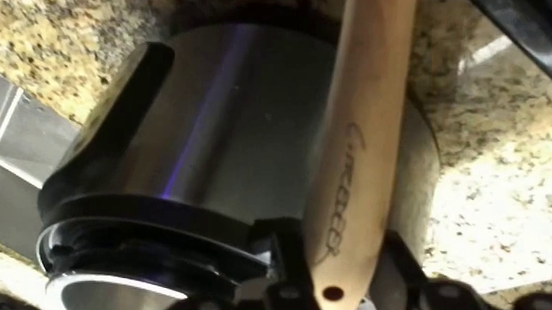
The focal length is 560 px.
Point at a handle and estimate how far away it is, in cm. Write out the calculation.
Position in the image: (349, 195)
Endpoints: (324, 125), (398, 139)
Size in pixels = √((398 − 324)² + (139 − 125)²) = 75 px
True size ≈ 2.0 cm
Distance from the camera = focal length × true size ÷ size in pixels = 560 × 2.0 ÷ 75 = 14.9 cm
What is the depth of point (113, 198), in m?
0.282
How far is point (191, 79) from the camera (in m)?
0.327
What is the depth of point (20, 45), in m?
0.499
